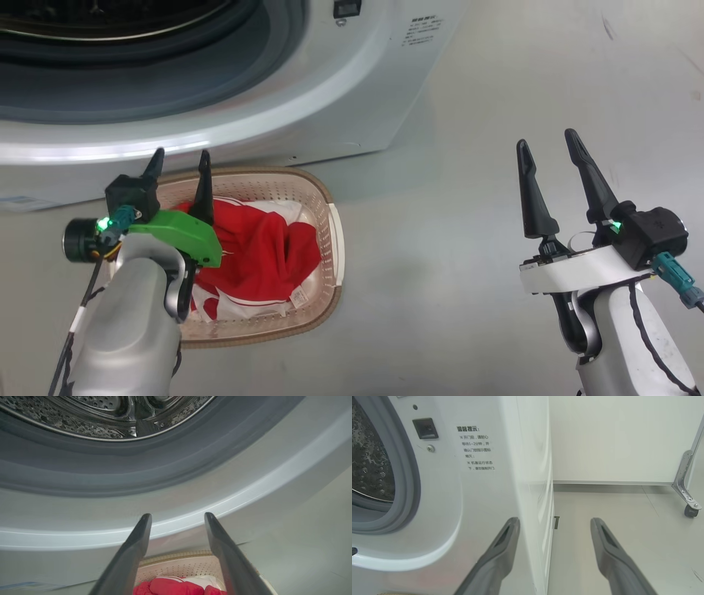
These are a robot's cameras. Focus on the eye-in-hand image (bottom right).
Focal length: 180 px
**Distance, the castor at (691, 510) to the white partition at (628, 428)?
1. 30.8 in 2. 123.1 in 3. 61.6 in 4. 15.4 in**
4.

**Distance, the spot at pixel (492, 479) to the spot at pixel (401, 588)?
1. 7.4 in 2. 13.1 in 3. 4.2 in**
2.

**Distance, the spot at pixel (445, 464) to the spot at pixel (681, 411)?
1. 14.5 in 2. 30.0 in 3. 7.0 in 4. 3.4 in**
2.

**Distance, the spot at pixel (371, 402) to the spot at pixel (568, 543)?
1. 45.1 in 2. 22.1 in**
2.

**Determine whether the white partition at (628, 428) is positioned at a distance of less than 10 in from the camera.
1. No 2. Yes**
1.

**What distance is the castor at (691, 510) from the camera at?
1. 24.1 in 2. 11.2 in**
1.

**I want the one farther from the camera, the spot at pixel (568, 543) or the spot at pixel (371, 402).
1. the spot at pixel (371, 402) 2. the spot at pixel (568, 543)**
2.

